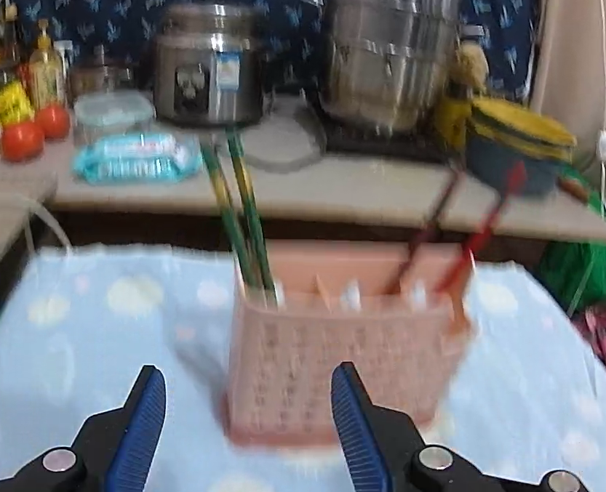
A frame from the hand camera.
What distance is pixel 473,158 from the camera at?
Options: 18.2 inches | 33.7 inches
33.7 inches
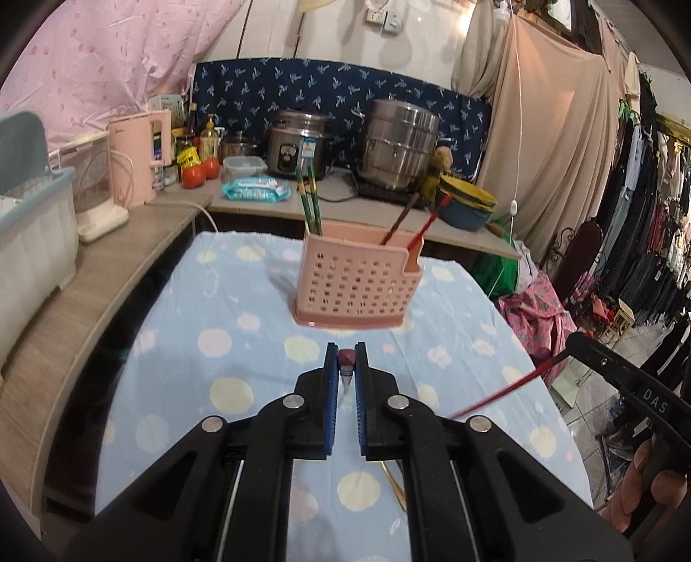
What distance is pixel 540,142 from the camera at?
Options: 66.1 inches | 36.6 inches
36.6 inches
